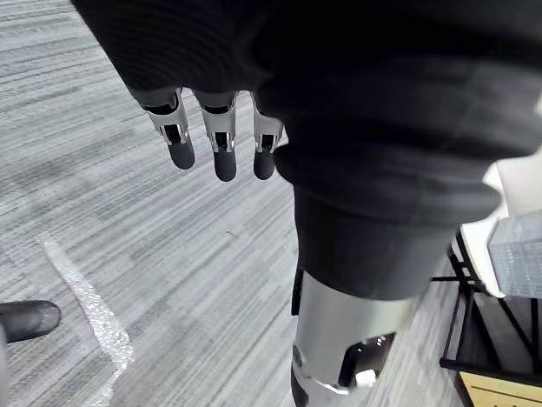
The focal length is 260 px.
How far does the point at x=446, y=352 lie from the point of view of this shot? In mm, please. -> 1458 mm
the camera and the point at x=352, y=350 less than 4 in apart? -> yep
